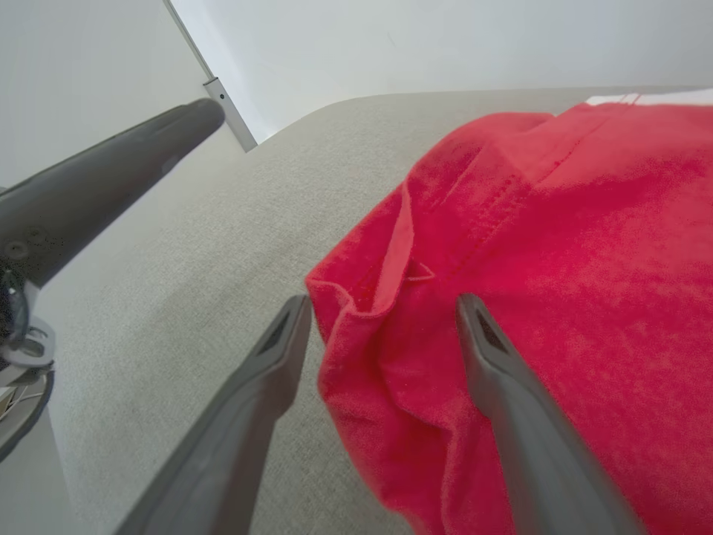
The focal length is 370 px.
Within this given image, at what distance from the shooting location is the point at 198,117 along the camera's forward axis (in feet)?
0.586

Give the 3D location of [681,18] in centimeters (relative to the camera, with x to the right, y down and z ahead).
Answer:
(31.7, -24.5, 30.8)

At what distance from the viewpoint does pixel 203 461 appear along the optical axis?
0.210ft

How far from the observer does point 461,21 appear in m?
0.476

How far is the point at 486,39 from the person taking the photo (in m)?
0.465

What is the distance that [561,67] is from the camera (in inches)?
16.46

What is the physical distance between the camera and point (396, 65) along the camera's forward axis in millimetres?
599

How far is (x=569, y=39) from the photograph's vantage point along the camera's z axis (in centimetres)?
39.5

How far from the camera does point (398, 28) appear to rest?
0.555 meters

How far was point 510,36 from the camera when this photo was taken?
44.1 cm
